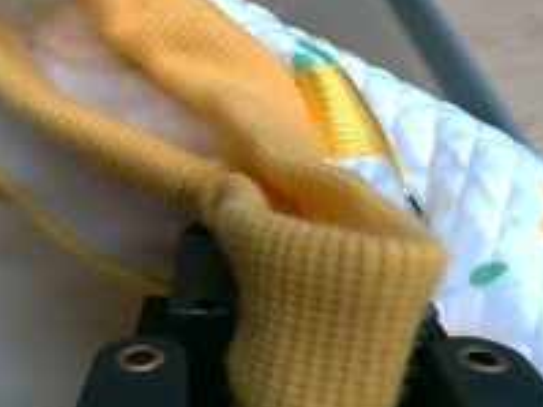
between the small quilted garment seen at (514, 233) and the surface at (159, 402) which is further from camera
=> small quilted garment seen at (514, 233)
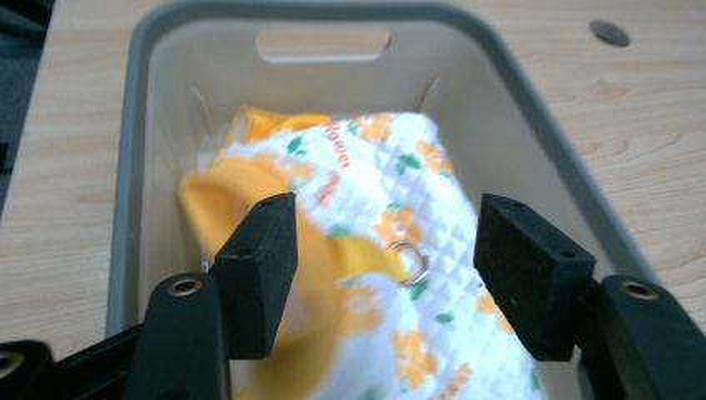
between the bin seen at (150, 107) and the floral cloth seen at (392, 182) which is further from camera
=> floral cloth
